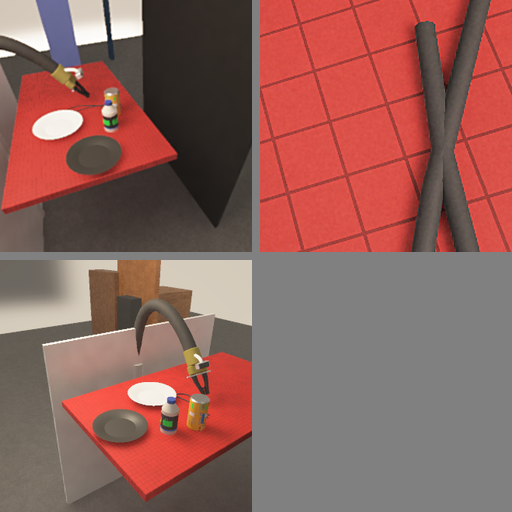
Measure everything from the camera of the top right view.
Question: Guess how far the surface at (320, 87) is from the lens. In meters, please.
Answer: I'd say 0.179 m.

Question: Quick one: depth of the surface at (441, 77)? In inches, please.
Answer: Roughly 6.9 in.

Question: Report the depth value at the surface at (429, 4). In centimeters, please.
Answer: 18.7 cm from the camera.

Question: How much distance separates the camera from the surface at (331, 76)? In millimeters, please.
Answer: Roughly 180 mm from the viewpoint.

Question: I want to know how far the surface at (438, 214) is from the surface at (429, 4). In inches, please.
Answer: roughly 2.3 in

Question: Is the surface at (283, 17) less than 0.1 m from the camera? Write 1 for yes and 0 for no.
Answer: 0

